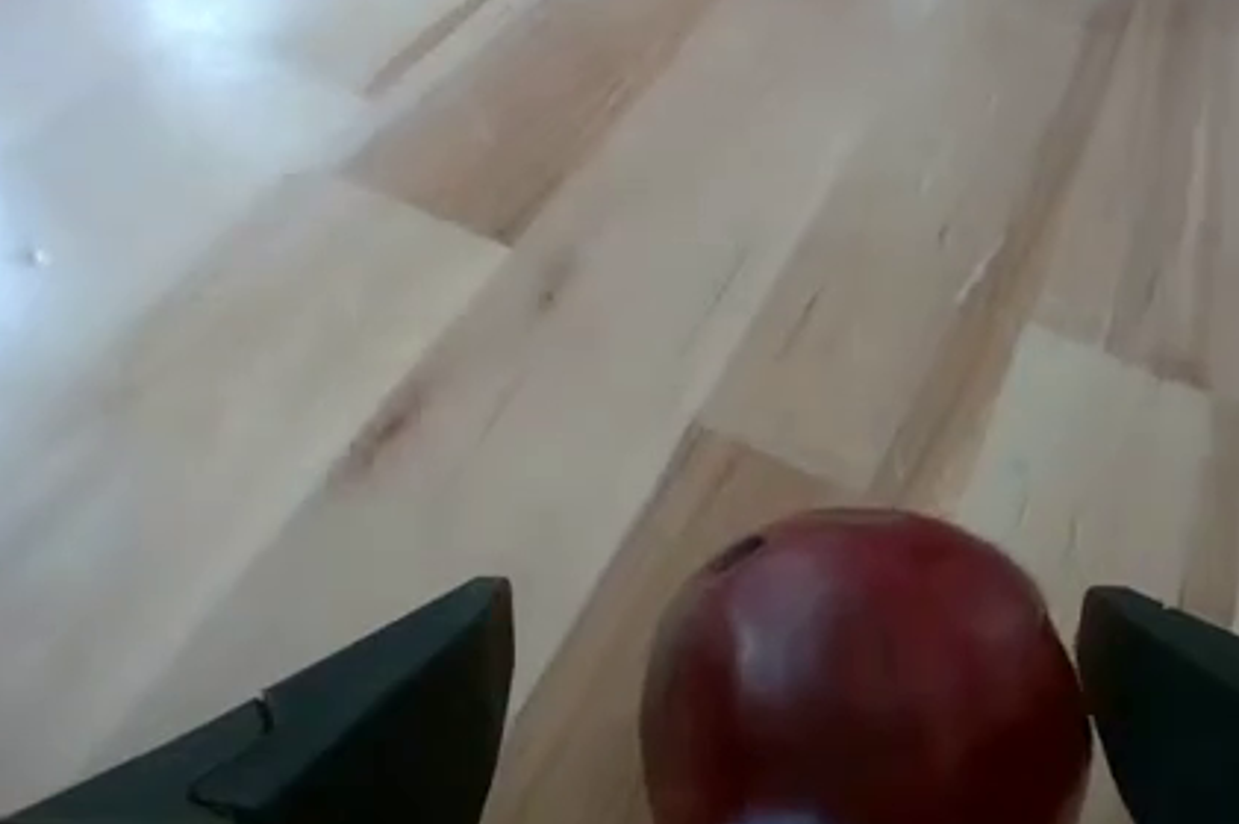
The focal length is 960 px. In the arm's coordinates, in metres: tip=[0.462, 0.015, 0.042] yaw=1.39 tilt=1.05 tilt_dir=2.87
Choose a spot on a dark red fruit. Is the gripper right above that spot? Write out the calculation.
Dark red fruit: pixel (866, 734)
Spot straight below the gripper: (797, 641)
Offset right in the picture: about 0.002 m
Offset up in the picture: about -0.018 m
Picture right, in the arm's axes = (cos(yaw), sin(yaw)) = (cos(1.39), sin(1.39)) = (0.180, 0.984)
Picture up, in the arm's axes = (-sin(yaw), cos(yaw)) = (-0.984, 0.180)
Move = offset right * picture right + offset up * picture up = 0.002 * (0.180, 0.984) + (-0.018) * (-0.984, 0.180) = (0.018, -0.001) m
Target = tip + move = (0.462, 0.015) + (0.018, -0.001) = (0.480, 0.014) m
Distance to move = sqrt(0.018^2 + (-0.001)^2) = 0.018 m
Lined up (within 0.02 m)? 0.018 < 0.02, so yes
